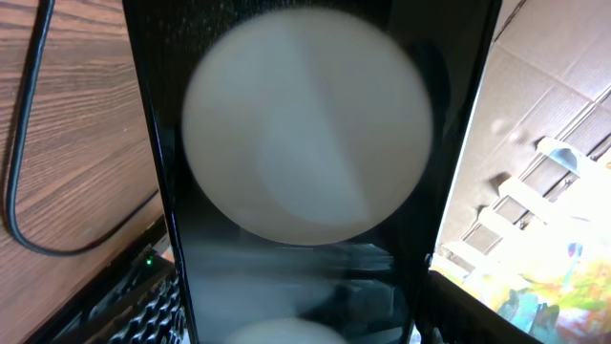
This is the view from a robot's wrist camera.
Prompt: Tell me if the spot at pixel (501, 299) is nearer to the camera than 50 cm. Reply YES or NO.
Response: NO

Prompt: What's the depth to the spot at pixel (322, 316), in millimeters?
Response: 91 mm

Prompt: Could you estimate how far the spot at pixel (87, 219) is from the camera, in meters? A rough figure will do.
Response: 0.30 m

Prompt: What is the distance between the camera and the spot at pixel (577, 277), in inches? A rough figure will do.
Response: 39 in

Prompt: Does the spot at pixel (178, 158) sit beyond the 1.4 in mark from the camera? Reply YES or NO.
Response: YES

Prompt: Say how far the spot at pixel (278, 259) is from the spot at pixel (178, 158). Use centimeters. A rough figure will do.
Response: 4 cm

